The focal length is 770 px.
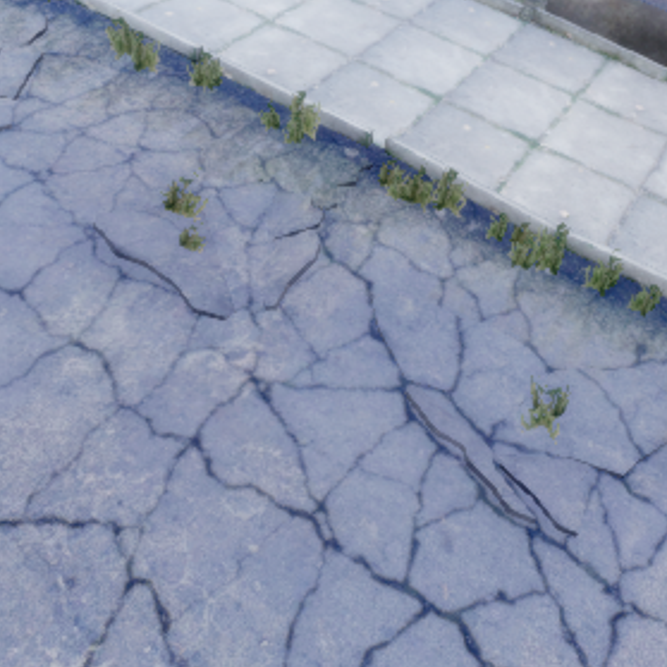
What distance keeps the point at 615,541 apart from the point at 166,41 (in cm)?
564

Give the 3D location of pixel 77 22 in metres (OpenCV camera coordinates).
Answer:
(-2.37, -2.95, 7.19)

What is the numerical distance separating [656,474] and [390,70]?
447 centimetres

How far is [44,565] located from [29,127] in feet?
11.8

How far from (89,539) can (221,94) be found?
3991mm

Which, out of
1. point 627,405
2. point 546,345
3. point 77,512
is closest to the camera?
point 77,512

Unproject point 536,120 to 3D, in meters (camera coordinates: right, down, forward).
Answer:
(1.92, -2.01, 6.81)

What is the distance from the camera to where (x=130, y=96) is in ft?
21.5

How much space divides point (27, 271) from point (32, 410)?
1096 mm

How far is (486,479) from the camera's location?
14.6ft

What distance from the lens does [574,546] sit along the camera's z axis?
170 inches

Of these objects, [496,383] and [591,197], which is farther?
[591,197]

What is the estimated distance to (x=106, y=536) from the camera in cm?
423

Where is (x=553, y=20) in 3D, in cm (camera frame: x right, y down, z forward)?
(243, -344, 782)

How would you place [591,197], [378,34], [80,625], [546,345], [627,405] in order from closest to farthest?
1. [80,625]
2. [627,405]
3. [546,345]
4. [591,197]
5. [378,34]

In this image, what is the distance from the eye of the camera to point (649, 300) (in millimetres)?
5347

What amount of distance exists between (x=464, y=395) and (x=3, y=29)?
17.6ft

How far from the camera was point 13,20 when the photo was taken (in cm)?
704

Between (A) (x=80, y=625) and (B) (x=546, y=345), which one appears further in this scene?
(B) (x=546, y=345)

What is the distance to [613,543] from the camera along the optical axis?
4.33m

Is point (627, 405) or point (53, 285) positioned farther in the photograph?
point (53, 285)

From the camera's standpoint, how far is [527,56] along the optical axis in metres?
7.52

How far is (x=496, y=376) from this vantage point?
16.2ft
